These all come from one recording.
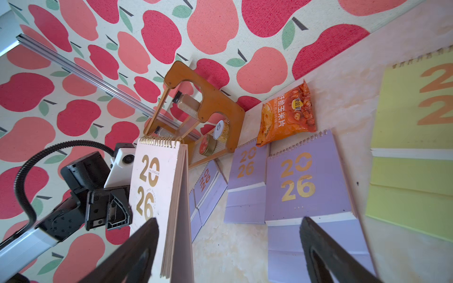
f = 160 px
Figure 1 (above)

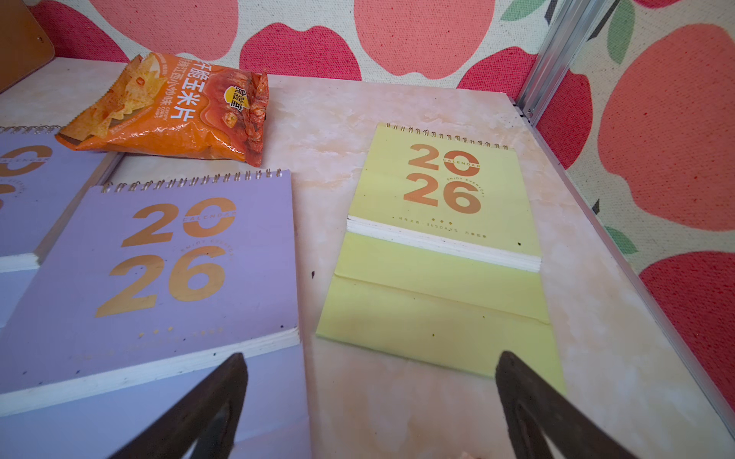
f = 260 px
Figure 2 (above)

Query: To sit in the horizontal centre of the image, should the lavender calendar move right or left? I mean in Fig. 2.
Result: right
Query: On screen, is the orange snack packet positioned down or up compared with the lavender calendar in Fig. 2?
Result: up
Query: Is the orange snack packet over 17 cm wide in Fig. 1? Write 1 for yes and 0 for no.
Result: 0
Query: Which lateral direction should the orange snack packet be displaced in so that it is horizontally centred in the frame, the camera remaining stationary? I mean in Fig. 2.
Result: right
